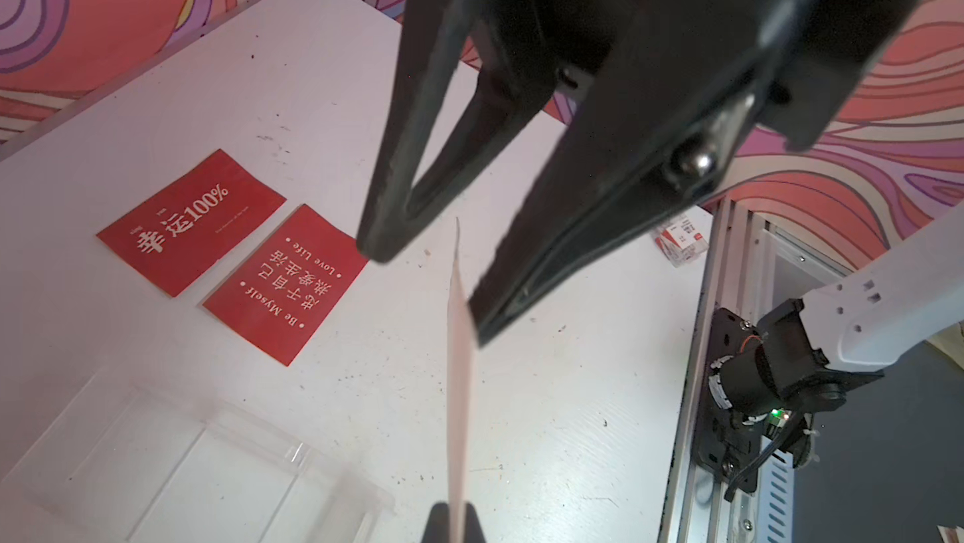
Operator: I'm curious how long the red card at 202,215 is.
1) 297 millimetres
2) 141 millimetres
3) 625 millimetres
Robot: 2
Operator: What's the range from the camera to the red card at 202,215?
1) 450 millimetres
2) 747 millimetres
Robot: 1
